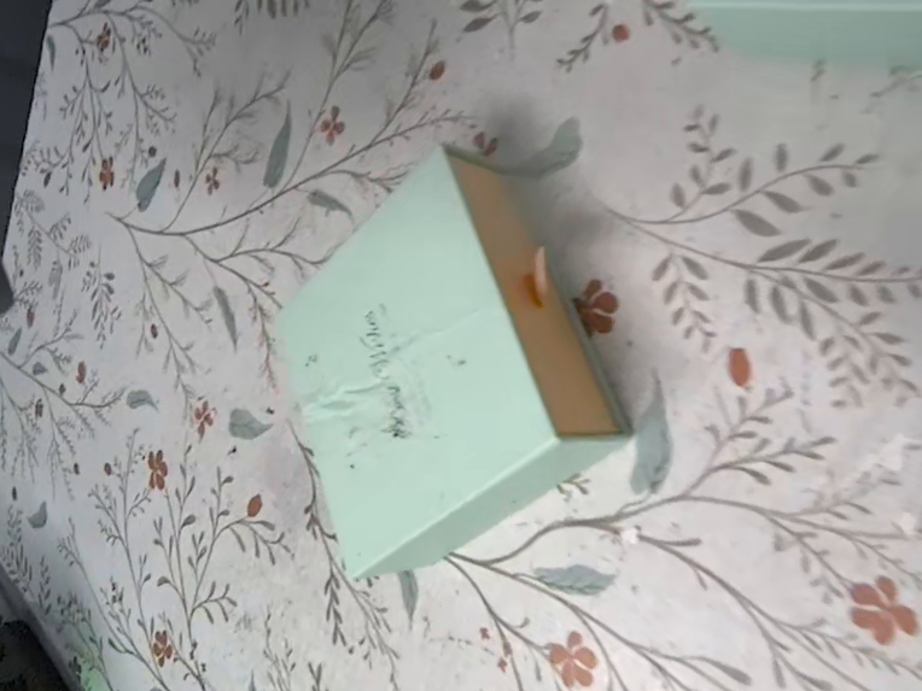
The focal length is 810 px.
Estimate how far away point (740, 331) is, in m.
0.211
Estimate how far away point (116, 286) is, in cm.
43.1
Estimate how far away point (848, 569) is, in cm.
19.0
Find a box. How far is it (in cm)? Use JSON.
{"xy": [455, 402], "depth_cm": 22.2}
